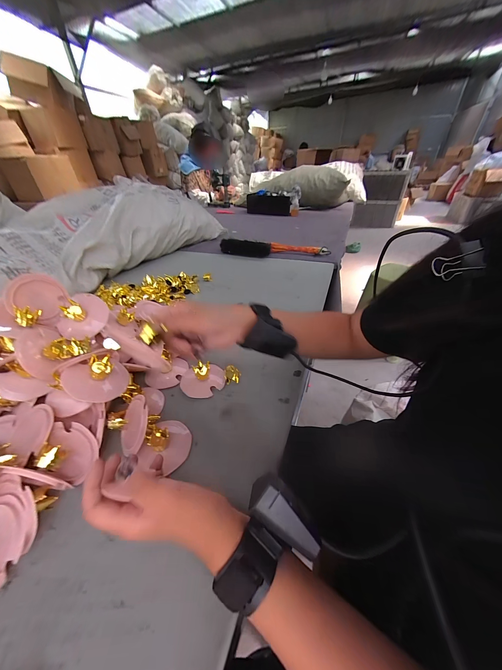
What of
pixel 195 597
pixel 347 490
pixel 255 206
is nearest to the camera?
pixel 195 597

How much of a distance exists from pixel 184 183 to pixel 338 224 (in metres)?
1.405

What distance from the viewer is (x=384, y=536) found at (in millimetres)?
307

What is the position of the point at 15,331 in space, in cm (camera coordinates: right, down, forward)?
(-32.4, -0.5, 32.6)

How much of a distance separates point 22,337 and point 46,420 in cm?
11.9

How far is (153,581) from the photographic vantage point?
220 millimetres

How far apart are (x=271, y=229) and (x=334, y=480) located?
1578mm

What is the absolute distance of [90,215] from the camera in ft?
2.877

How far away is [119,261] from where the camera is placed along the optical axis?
72.7 centimetres

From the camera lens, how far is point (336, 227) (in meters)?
1.668

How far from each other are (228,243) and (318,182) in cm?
106.1

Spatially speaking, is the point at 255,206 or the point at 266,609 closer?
the point at 266,609

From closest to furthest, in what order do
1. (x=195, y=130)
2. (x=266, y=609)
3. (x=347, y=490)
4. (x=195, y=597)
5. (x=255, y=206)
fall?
1. (x=266, y=609)
2. (x=195, y=597)
3. (x=347, y=490)
4. (x=255, y=206)
5. (x=195, y=130)

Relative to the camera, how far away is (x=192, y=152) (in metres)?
2.083

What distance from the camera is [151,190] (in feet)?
2.909

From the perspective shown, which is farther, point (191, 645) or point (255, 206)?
point (255, 206)

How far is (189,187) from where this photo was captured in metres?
2.027

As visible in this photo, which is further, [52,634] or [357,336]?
[357,336]

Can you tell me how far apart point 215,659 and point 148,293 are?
2.136 ft

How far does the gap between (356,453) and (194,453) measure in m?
0.267

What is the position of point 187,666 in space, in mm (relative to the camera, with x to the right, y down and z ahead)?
(-48, 253, 181)

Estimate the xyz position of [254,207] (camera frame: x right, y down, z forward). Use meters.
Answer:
(0.024, -0.832, 1.554)

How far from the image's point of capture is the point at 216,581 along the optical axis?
0.613 ft
